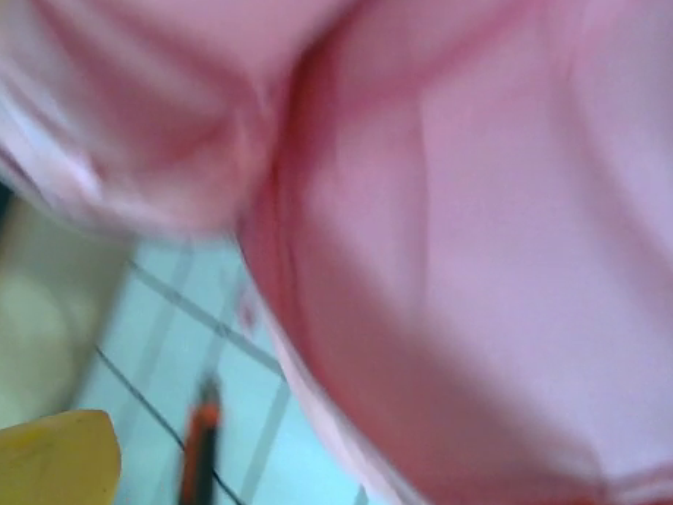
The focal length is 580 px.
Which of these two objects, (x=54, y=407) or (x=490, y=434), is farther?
(x=54, y=407)

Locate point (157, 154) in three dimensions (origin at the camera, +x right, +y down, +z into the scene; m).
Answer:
(-0.079, -0.044, 0.263)

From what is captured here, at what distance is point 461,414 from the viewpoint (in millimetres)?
274

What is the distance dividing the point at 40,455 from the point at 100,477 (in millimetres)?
16

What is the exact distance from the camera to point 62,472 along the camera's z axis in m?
0.085

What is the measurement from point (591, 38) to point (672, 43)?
3.6cm

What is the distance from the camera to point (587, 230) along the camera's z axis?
250 mm

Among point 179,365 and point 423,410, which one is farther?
point 179,365

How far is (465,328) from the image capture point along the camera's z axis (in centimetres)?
28.9

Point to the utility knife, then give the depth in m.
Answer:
[193,480], 0.457 m

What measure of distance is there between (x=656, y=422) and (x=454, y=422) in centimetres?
8.9

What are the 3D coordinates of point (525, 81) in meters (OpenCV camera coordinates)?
(0.097, -0.087, 0.284)

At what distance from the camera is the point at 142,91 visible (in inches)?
9.92

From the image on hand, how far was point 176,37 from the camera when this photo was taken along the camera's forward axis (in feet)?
0.834

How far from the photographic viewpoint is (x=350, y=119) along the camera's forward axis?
1.176 feet

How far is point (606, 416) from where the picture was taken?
0.757ft

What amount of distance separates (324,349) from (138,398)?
1.076ft

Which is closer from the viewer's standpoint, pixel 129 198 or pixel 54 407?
pixel 129 198
